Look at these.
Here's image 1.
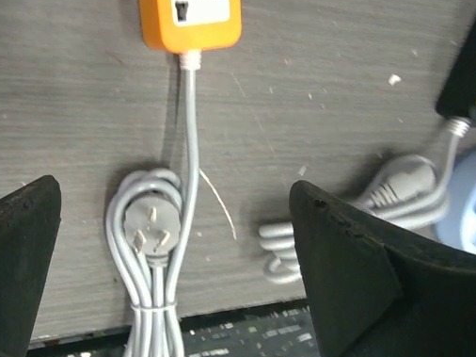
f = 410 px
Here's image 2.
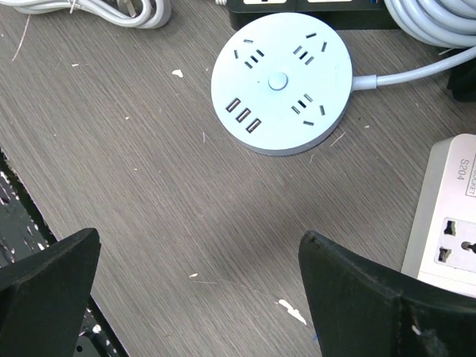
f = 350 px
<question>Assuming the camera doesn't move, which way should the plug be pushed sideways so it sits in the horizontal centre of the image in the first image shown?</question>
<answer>right</answer>
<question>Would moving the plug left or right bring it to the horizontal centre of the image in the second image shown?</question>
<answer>left</answer>
